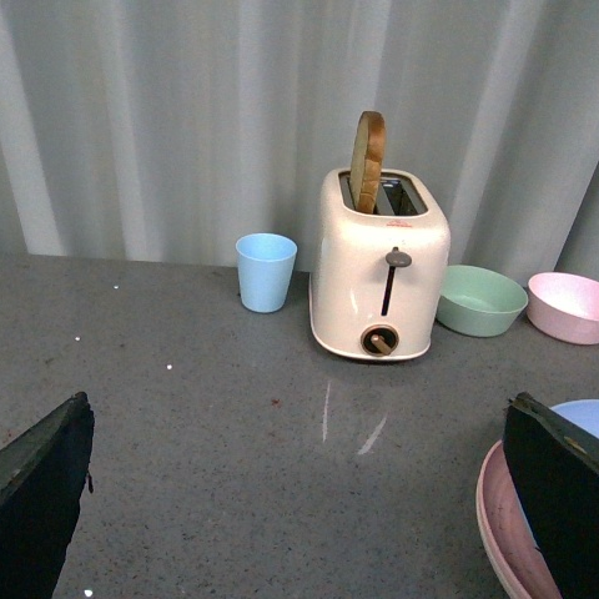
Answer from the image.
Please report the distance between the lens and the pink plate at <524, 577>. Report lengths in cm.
34.6
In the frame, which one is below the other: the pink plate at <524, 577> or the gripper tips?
the pink plate at <524, 577>
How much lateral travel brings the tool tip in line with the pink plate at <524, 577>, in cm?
right: 18.3
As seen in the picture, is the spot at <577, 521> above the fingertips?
no
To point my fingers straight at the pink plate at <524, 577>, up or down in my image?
down
